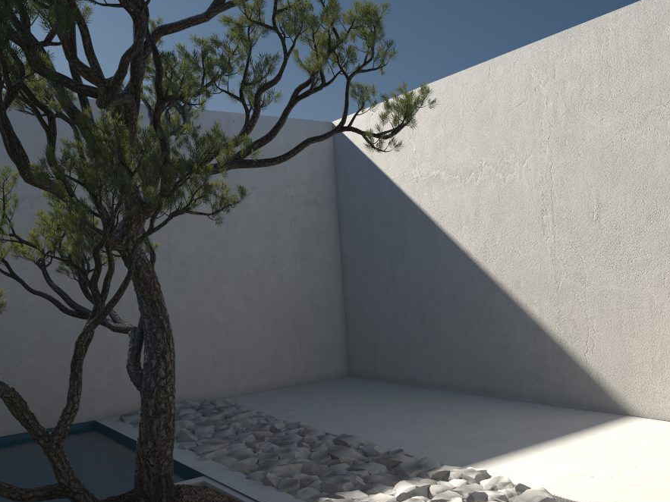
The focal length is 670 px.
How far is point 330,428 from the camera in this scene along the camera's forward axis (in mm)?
4768

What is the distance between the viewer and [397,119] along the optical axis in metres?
2.67

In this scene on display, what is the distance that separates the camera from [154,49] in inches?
104

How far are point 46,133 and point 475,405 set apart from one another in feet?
12.3

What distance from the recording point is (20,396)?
2717mm

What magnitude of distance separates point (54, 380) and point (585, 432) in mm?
4173

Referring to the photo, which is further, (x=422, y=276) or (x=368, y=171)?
(x=368, y=171)

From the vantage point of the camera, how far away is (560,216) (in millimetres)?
4986

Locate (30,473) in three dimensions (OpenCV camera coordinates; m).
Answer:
(-1.98, 1.45, 4.30)

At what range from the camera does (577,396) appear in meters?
4.88

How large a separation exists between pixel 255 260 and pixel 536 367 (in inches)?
116

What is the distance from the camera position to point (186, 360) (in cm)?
622

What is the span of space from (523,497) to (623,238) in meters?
2.28

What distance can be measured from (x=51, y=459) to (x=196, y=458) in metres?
1.52

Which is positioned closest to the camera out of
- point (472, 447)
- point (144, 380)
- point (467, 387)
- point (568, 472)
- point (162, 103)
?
point (162, 103)

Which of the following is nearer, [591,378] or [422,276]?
[591,378]

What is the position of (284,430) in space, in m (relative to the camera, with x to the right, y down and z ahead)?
(-0.37, 1.30, 4.80)

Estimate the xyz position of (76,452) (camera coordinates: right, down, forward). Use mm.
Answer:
(-1874, 1457, 4797)

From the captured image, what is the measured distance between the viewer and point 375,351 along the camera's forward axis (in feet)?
22.5

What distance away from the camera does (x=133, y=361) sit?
122 inches

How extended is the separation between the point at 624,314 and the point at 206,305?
3.69m

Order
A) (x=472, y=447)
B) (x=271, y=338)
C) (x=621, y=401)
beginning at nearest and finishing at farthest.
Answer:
(x=472, y=447)
(x=621, y=401)
(x=271, y=338)

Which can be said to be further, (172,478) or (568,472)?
(568,472)
